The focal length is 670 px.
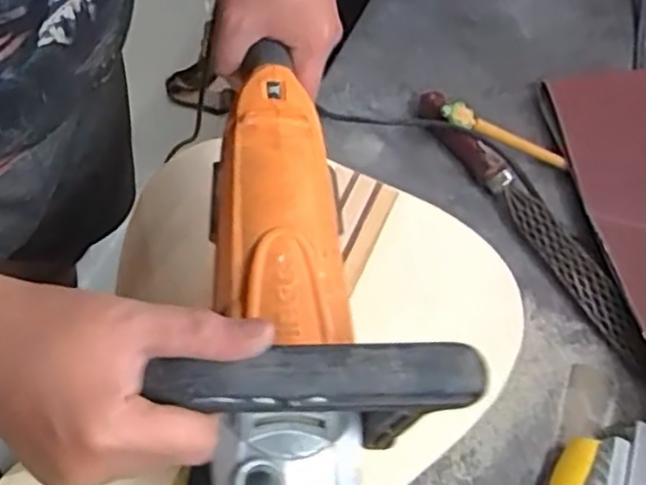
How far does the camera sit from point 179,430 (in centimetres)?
27.8

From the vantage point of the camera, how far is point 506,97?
76.1cm

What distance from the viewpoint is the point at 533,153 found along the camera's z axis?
27.79 inches

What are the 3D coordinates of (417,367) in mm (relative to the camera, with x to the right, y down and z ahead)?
(38, 56, 304)

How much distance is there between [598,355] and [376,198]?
22.7 cm

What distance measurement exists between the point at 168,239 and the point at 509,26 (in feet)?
1.530

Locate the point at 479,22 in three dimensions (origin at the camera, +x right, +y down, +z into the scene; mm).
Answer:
(151, -226, 798)

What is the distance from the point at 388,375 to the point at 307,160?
0.179 metres

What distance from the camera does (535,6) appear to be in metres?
0.828

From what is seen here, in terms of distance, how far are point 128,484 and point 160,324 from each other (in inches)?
7.67

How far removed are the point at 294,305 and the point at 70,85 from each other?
19.4 centimetres

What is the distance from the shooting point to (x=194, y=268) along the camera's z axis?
1.714ft

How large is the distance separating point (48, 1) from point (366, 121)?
40.4cm

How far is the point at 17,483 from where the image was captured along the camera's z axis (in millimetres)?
406

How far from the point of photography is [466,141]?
0.678 m

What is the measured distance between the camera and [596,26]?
845 millimetres

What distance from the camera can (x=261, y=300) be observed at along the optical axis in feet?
1.241

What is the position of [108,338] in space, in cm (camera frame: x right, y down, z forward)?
(-9.7, 4.3, 28.3)

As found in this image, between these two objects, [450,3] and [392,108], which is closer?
[392,108]
